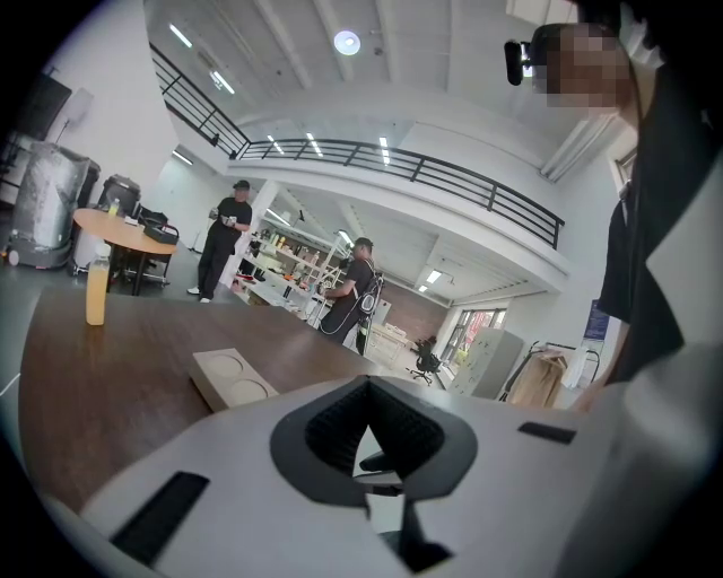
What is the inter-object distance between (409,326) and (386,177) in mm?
4799

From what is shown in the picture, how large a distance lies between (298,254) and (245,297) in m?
1.512

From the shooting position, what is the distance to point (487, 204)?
2107 mm

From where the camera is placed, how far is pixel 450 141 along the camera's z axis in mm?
2419

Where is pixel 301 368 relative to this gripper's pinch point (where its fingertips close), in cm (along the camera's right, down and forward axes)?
(-24.2, 23.6, 46.6)

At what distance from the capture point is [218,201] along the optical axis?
4243mm

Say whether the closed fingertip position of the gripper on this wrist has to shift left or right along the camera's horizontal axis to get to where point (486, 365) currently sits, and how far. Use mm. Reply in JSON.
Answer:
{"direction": "right", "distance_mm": 1785}

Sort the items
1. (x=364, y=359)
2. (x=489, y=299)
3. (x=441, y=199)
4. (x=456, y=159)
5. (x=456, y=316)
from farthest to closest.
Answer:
(x=456, y=316)
(x=489, y=299)
(x=456, y=159)
(x=441, y=199)
(x=364, y=359)

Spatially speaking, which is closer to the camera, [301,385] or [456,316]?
[301,385]

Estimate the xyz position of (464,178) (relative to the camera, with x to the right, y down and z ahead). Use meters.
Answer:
(1.605, -1.792, 2.213)

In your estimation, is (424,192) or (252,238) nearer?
(424,192)

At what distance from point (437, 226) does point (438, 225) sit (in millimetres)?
26

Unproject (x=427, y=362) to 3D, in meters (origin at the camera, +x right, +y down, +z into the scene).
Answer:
(1.516, 1.748, 3.786)

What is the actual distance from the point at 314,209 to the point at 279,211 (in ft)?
4.770

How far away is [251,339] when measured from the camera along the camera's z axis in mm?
569

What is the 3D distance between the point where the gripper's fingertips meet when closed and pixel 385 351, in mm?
5207

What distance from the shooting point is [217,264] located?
6.362 feet

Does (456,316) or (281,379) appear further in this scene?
(456,316)

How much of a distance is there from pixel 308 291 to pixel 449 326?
16.463 ft

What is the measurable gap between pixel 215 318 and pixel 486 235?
8.759ft

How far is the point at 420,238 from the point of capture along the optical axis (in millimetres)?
3407

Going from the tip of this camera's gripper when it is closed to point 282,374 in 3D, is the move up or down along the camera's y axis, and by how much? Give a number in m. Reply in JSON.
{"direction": "down", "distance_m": 0.219}

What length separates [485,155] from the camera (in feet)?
7.381

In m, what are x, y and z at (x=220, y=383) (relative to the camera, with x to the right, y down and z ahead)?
(-0.283, 0.184, 0.253)

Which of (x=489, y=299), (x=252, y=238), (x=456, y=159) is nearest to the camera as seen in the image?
(x=456, y=159)

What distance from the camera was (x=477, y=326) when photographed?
14.644 feet

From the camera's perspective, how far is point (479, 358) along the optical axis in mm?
2366
